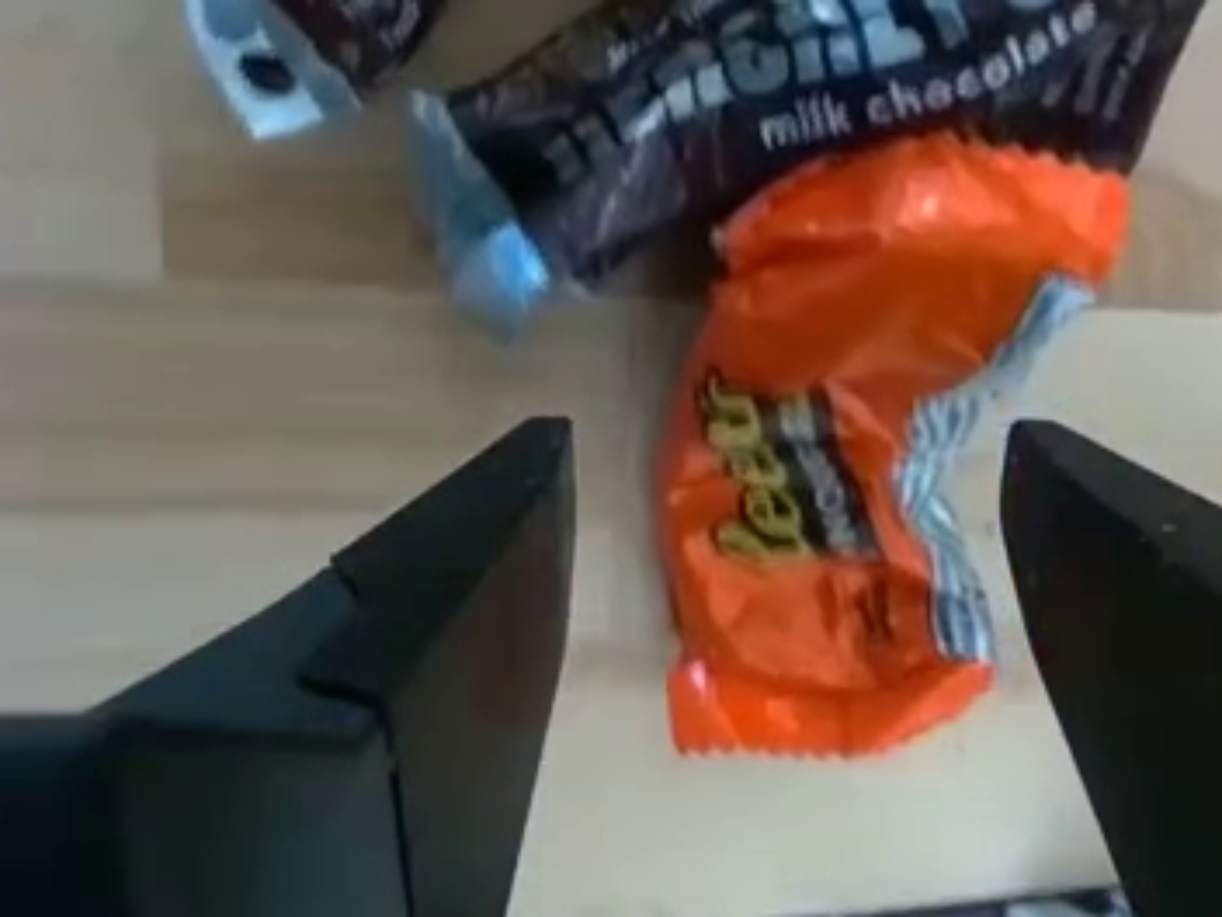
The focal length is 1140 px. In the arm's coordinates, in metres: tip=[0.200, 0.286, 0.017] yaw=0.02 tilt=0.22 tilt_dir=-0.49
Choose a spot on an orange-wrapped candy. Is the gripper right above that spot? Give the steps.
Orange-wrapped candy: pixel (855, 439)
Where the gripper would land: (810, 459)
Error right in the image ≈ 0.004 m
Error up in the image ≈ 0.002 m
Image right, in the arm's axes = (cos(yaw), sin(yaw)) = (cos(0.02), sin(0.02)) = (1.000, 0.020)
Image up, in the arm's axes = (-sin(yaw), cos(yaw)) = (-0.020, 1.000)
Move = error right · image right + error up · image up = 0.004 · (1.000, 0.020) + 0.002 · (-0.020, 1.000) = (0.004, 0.002) m
Goal = tip + move = (0.200, 0.286) + (0.004, 0.002) = (0.204, 0.288) m
Distance to move = √(0.004² + 0.002²) = 0.004 m
Lined up (within 0.02 m)? 0.004 < 0.02, so yes
